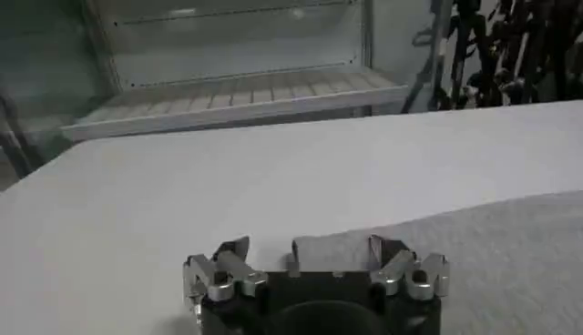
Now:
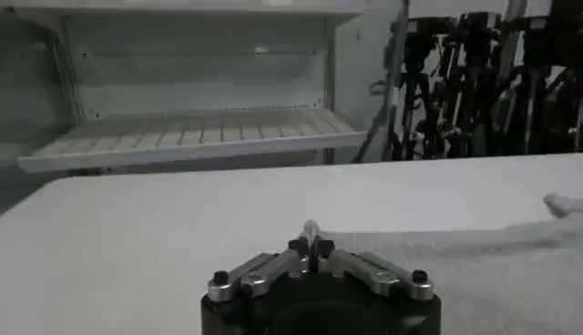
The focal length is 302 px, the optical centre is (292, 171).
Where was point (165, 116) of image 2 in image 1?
[197, 83]
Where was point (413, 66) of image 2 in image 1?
[467, 6]
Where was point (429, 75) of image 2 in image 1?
[487, 16]
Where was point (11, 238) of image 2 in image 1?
[37, 193]
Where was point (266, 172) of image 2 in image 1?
[293, 126]
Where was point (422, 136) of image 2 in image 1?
[475, 90]
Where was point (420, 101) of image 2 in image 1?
[474, 47]
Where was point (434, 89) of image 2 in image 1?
[493, 31]
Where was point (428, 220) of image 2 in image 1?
[483, 171]
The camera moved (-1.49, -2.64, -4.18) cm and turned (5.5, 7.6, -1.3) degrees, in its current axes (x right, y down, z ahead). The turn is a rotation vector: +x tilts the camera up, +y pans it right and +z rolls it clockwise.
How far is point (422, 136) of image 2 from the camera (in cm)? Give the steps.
Match in image 1: (475, 90)
Lens distortion: small
Without the rotation = (475, 90) rotated by (-5.5, -7.6, 1.3) degrees = (422, 128)
Shift in y = 128 - 136 = -8 px, too small to triangulate
Depth ≈ 101.2 cm
